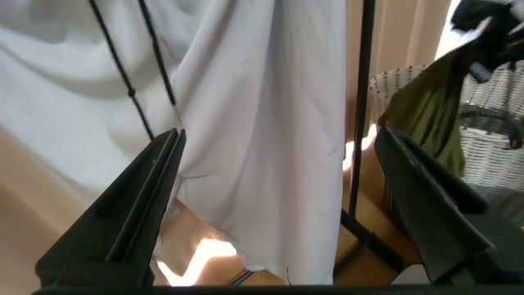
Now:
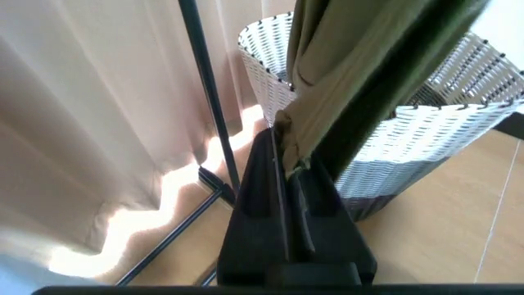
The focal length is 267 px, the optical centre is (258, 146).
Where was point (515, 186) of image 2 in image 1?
out of view
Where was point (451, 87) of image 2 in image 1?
out of view
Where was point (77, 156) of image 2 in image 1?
hidden
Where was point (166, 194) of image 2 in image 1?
hidden
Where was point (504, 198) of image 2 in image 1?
out of view
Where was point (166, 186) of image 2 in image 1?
hidden
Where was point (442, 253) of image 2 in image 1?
out of view
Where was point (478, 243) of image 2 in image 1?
out of view
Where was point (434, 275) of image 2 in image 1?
out of view
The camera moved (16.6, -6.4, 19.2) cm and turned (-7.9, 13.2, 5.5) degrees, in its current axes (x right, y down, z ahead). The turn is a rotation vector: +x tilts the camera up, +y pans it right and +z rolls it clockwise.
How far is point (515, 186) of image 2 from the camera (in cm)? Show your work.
Match in image 1: out of view, so can't triangulate
Estimated depth ≈ 77.6 cm
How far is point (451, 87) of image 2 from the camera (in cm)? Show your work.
Match in image 1: out of view, so can't triangulate
Estimated depth ≈ 53.7 cm
